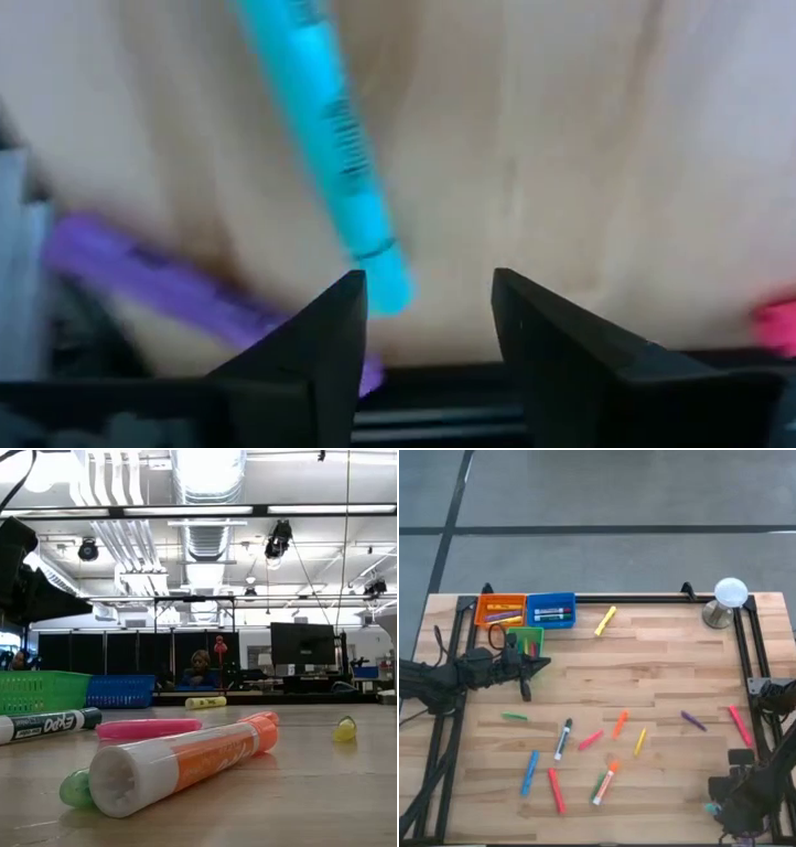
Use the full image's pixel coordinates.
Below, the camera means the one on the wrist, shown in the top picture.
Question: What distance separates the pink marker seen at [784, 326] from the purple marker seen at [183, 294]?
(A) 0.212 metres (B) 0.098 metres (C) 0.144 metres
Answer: A

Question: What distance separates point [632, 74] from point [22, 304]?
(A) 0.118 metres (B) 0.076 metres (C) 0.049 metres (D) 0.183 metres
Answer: D

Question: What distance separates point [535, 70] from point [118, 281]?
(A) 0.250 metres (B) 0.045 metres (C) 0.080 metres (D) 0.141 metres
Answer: D

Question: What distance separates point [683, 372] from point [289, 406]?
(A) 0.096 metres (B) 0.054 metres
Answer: B

